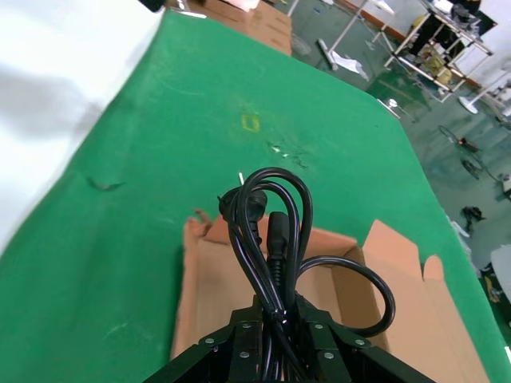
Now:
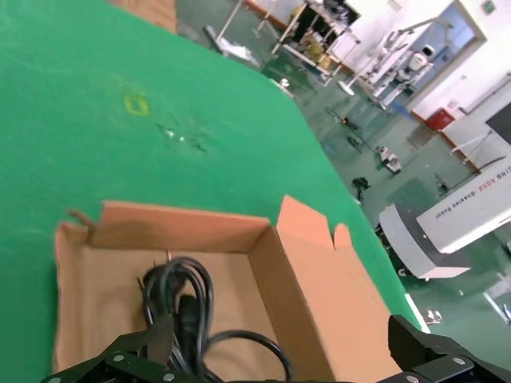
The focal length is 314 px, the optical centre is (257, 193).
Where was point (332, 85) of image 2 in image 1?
[451, 101]
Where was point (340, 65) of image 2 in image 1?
[464, 79]
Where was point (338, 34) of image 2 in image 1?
[465, 46]
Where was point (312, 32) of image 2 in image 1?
[433, 43]
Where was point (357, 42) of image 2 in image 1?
[488, 54]
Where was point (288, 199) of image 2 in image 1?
[378, 223]
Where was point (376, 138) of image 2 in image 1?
[500, 164]
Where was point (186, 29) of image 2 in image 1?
[299, 43]
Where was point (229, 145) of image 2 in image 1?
[328, 164]
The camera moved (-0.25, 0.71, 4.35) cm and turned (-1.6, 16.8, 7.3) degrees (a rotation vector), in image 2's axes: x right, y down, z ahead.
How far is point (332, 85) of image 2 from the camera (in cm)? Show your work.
Same point in image 1: (451, 101)
Lens distortion: small
Without the rotation = (451, 101) rotated by (1.6, -16.8, -7.3) degrees = (330, 87)
Disparity in x = 330 - 332 = -2 px, too small to triangulate
Estimated depth ~ 488.8 cm
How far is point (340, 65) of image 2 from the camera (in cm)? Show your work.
Same point in image 1: (464, 79)
Lens distortion: small
Without the rotation = (464, 79) rotated by (1.6, -16.8, -7.3) degrees = (338, 67)
Disparity in x = 338 - 340 = -2 px, too small to triangulate
Estimated depth ~ 462.5 cm
